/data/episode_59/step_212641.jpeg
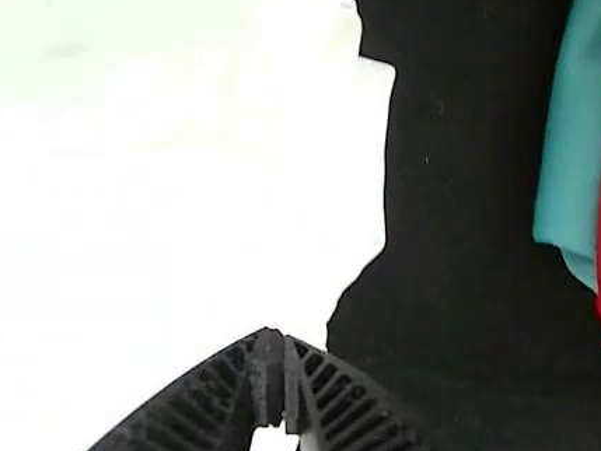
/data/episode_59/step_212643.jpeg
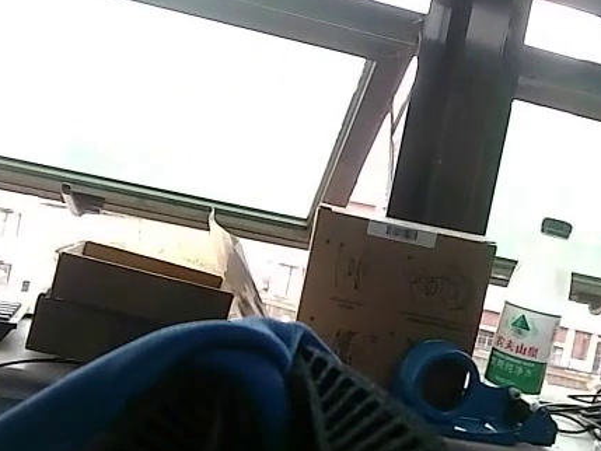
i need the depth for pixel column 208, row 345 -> 12.0 cm
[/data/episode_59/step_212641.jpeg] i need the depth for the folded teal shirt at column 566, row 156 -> 18.2 cm
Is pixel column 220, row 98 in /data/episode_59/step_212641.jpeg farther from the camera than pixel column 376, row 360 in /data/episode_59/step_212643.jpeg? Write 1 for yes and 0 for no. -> 0
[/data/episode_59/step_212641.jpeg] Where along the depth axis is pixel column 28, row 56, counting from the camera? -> 18.5 cm
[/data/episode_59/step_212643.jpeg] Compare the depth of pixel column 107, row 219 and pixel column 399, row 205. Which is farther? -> pixel column 107, row 219
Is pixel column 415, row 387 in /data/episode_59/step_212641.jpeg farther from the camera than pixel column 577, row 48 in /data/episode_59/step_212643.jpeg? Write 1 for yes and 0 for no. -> 0
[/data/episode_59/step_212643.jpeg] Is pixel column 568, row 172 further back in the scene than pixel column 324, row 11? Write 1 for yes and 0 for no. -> 1
